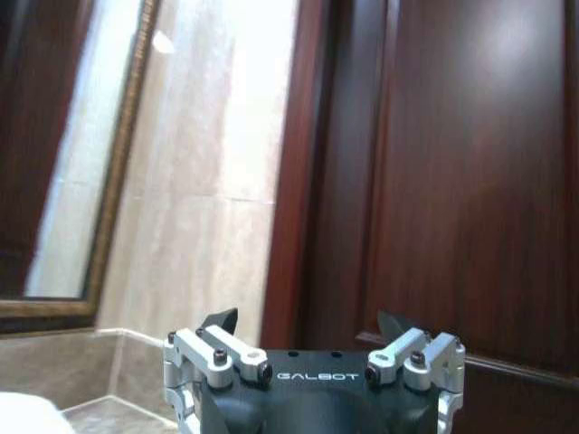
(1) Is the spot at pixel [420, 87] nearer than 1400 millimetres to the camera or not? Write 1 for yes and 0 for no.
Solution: 1
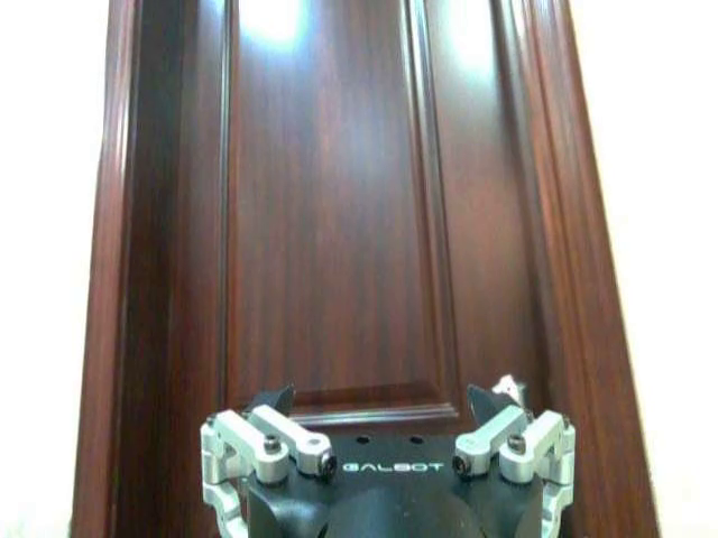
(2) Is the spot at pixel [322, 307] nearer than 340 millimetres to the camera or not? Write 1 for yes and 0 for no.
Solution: 0
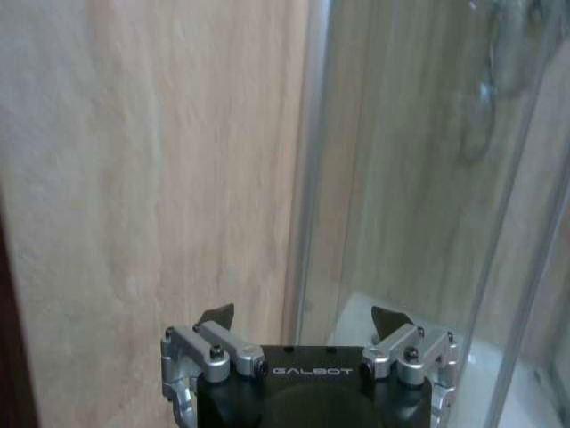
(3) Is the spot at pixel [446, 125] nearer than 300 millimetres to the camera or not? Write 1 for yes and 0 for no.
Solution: 0
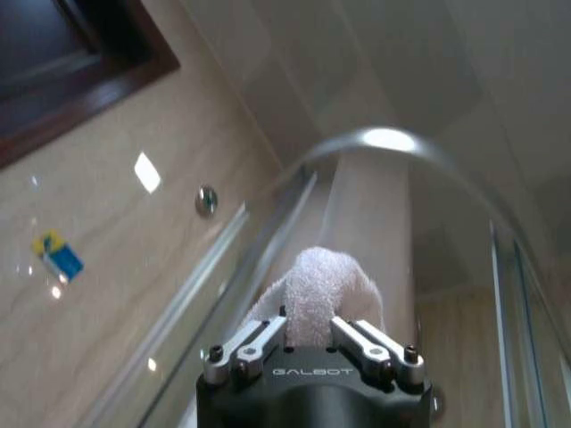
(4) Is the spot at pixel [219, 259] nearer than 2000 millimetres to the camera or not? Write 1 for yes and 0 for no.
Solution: 1
